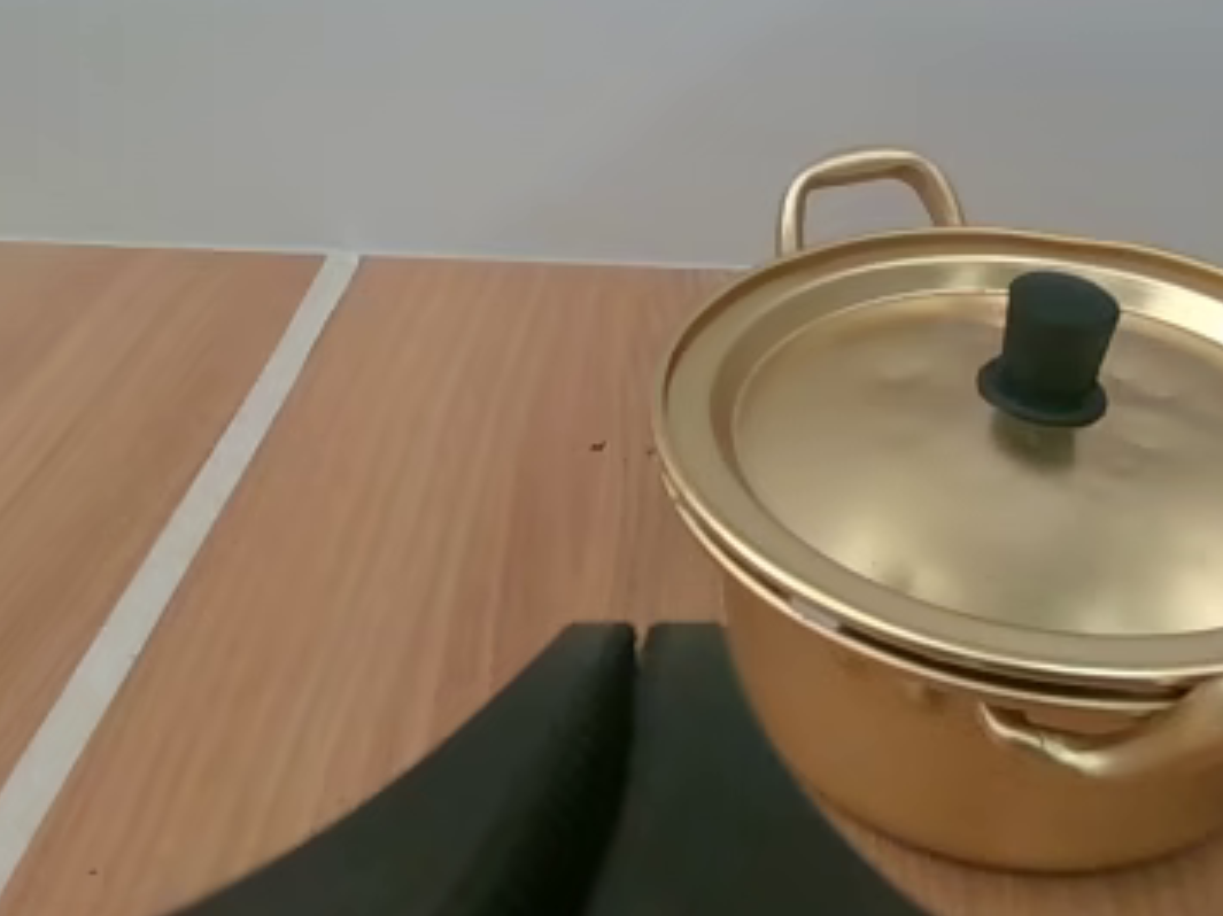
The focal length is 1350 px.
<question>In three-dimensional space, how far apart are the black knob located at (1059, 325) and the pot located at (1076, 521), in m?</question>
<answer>0.041 m.</answer>
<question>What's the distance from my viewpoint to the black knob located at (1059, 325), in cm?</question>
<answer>27.0 cm.</answer>
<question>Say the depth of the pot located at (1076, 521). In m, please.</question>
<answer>0.254 m.</answer>
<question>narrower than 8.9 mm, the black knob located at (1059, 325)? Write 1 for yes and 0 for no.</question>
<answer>0</answer>
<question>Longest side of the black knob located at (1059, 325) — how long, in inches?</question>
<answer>1.2 in.</answer>
